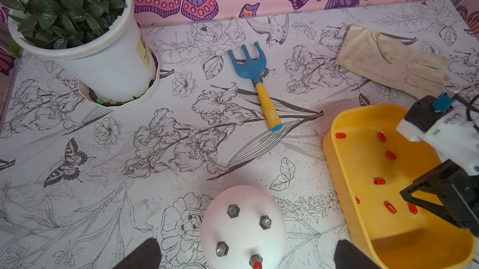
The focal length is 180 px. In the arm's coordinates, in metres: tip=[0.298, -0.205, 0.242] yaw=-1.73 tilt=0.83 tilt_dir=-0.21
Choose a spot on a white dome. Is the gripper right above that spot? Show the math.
White dome: at (247, 232)
Where the gripper would land: (242, 234)
Error right in the picture ≈ 0.005 m
Error up in the picture ≈ 0.002 m
Picture right, in the arm's axes = (cos(yaw), sin(yaw)) = (cos(-1.73), sin(-1.73)) = (-0.159, -0.987)
Picture up, in the arm's axes = (-sin(yaw), cos(yaw)) = (0.987, -0.159)
Move = error right * picture right + error up * picture up = 0.005 * (-0.159, -0.987) + 0.002 * (0.987, -0.159) = (0.001, -0.005) m
Target = tip + move = (0.298, -0.205) + (0.001, -0.005) = (0.299, -0.210) m
Distance to move = sqrt(0.001^2 + (-0.005)^2) = 0.005 m
Lined up (within 0.02 m)? 0.005 < 0.02, so yes
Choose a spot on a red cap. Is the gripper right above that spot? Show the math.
Red cap: at (257, 265)
Where the gripper would land: (242, 234)
Error right in the picture ≈ 0.015 m
Error up in the picture ≈ -0.026 m
Picture right, in the arm's axes = (cos(yaw), sin(yaw)) = (cos(-1.73), sin(-1.73)) = (-0.159, -0.987)
Picture up, in the arm's axes = (-sin(yaw), cos(yaw)) = (0.987, -0.159)
Move = error right * picture right + error up * picture up = 0.015 * (-0.159, -0.987) + (-0.026) * (0.987, -0.159) = (-0.028, -0.011) m
Target = tip + move = (0.298, -0.205) + (-0.028, -0.011) = (0.270, -0.216) m
Distance to move = sqrt((-0.028)^2 + (-0.011)^2) = 0.030 m
Lined up (within 0.02 m)? 0.030 >= 0.02, so no
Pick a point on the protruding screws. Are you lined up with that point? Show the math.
Protruding screws: at (233, 211)
Where the gripper would land: (242, 234)
Error right in the picture ≈ -0.011 m
Error up in the picture ≈ 0.024 m
Picture right, in the arm's axes = (cos(yaw), sin(yaw)) = (cos(-1.73), sin(-1.73)) = (-0.159, -0.987)
Picture up, in the arm's axes = (-sin(yaw), cos(yaw)) = (0.987, -0.159)
Move = error right * picture right + error up * picture up = -0.011 * (-0.159, -0.987) + 0.024 * (0.987, -0.159) = (0.025, 0.007) m
Target = tip + move = (0.298, -0.205) + (0.025, 0.007) = (0.323, -0.198) m
Distance to move = sqrt(0.025^2 + 0.007^2) = 0.026 m
Lined up (within 0.02 m)? 0.026 >= 0.02, so no
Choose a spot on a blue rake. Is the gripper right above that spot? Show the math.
Blue rake: at (259, 82)
Where the gripper would land: (242, 234)
Error right in the picture ≈ 0.036 m
Error up in the picture ≈ 0.274 m
Picture right, in the arm's axes = (cos(yaw), sin(yaw)) = (cos(-1.73), sin(-1.73)) = (-0.159, -0.987)
Picture up, in the arm's axes = (-sin(yaw), cos(yaw)) = (0.987, -0.159)
Move = error right * picture right + error up * picture up = 0.036 * (-0.159, -0.987) + 0.274 * (0.987, -0.159) = (0.265, -0.079) m
Target = tip + move = (0.298, -0.205) + (0.265, -0.079) = (0.563, -0.284) m
Distance to move = sqrt(0.265^2 + (-0.079)^2) = 0.277 m
Lined up (within 0.02 m)? 0.277 >= 0.02, so no
